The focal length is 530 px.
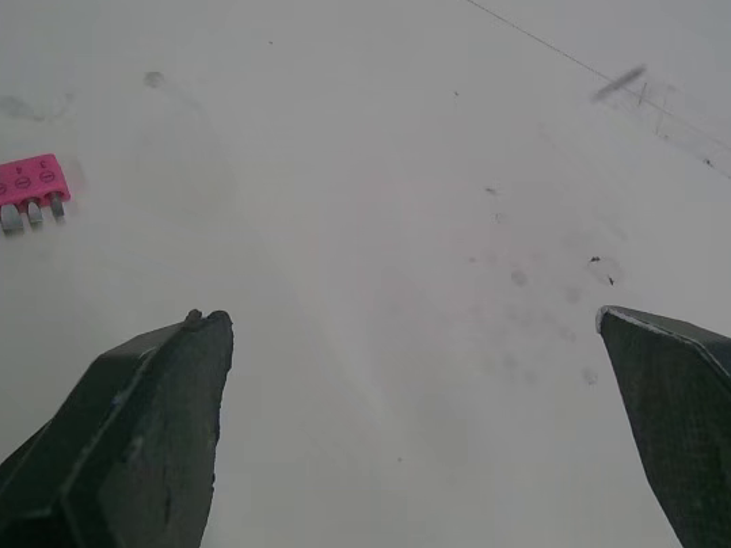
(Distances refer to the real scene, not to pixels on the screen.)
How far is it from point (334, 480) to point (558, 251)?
13.7cm

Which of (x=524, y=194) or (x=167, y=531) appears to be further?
(x=524, y=194)

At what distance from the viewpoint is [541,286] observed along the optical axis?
0.716 ft

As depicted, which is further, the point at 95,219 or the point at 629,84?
the point at 629,84

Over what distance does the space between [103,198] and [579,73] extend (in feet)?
0.788

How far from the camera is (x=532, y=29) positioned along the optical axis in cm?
28.8

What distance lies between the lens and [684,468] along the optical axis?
0.240ft

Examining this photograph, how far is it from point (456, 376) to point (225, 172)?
0.118 meters

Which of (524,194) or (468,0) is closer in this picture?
(524,194)

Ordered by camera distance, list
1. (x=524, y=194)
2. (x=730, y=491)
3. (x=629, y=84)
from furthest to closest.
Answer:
(x=629, y=84), (x=524, y=194), (x=730, y=491)

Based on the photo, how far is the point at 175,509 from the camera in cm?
7.1

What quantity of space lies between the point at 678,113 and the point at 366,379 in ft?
0.765

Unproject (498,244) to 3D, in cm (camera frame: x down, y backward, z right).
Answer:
(-1.2, -22.3, 5.6)

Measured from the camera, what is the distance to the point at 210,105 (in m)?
0.222

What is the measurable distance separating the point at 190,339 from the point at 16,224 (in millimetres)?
141

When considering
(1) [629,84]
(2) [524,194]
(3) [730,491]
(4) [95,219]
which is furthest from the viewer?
(1) [629,84]

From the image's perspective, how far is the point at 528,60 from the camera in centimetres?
27.7

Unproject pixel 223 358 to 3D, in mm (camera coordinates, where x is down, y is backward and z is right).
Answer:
(15, -98, -26)

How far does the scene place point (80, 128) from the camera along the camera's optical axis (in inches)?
8.06

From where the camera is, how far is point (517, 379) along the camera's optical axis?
0.195 metres

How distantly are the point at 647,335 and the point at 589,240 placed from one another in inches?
6.42

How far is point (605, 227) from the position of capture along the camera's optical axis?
0.239 m

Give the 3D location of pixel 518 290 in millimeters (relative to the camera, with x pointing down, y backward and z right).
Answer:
(7, -215, 62)
